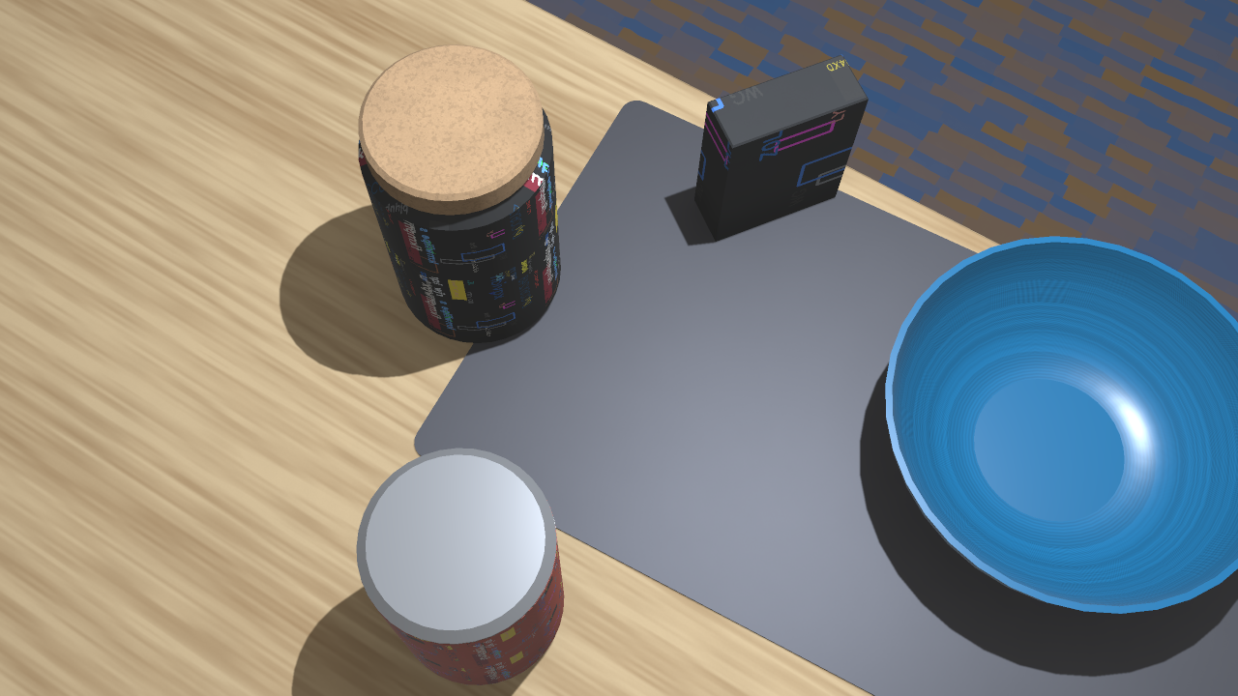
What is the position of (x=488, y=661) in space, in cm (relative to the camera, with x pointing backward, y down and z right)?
(-49.7, 12.3, -5.1)

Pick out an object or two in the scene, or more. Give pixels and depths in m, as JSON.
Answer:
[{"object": "jar", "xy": [463, 189], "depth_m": 0.487}, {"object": "can", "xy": [464, 565], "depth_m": 0.461}]

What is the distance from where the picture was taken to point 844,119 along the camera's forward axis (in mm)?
575

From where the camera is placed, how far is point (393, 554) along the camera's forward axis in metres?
0.462

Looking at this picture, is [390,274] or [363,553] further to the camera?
[390,274]

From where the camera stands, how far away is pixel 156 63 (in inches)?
26.63

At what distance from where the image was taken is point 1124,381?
602mm

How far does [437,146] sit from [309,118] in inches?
7.75

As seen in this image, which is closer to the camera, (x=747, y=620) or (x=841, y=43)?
(x=747, y=620)

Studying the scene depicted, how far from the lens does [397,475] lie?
47.5 centimetres

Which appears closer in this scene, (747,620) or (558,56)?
(747,620)

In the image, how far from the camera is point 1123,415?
1.963 feet

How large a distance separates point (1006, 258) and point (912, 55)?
1195mm

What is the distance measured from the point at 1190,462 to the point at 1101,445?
39 millimetres

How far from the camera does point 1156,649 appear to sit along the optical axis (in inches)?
22.06

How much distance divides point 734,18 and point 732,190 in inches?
47.14

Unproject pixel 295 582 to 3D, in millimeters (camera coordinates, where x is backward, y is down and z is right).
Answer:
(-568, 105, -145)

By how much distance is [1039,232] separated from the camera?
160.1 cm
